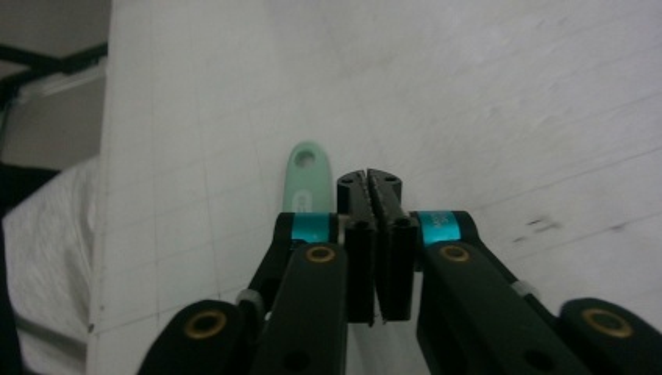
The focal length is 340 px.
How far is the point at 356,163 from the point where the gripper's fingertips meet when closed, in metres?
0.025

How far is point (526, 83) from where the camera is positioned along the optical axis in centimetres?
13.4

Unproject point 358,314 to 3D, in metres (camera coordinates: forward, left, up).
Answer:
(0.075, -0.006, -0.028)

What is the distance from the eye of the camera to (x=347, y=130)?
5.48 inches

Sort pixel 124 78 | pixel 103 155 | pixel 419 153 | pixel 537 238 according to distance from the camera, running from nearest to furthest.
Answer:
pixel 537 238 → pixel 419 153 → pixel 103 155 → pixel 124 78

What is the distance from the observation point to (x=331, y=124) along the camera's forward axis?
5.60 inches

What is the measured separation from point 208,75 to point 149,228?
82mm

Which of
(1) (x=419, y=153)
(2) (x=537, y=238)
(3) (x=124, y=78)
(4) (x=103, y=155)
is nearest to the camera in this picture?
(2) (x=537, y=238)

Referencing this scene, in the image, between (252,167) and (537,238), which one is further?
(252,167)

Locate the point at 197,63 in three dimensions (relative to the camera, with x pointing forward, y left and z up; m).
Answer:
(0.176, 0.069, 0.065)

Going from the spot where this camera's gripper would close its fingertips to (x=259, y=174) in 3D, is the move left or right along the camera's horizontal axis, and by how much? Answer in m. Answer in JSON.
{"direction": "left", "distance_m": 0.037}

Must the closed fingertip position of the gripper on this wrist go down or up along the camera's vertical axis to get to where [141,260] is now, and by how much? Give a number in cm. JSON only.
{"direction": "down", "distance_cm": 2.1}

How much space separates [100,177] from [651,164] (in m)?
0.214

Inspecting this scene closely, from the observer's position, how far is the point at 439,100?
138 millimetres

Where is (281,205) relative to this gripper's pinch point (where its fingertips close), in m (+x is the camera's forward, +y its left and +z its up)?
(0.016, 0.027, 0.000)

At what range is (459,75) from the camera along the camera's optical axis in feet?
0.466

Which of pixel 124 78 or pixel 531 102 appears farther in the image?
pixel 124 78

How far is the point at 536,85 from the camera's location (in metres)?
0.133

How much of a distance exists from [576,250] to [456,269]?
0.068 metres

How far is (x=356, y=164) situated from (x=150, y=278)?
0.088 meters

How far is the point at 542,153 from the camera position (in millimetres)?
120

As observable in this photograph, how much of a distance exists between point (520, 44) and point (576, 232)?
0.084 meters

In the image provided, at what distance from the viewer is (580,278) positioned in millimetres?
100

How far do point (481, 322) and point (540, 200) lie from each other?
0.081 metres

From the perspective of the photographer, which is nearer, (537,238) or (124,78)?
(537,238)

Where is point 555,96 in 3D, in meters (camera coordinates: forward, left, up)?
(0.129, -0.086, 0.035)

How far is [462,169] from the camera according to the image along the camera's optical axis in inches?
4.81
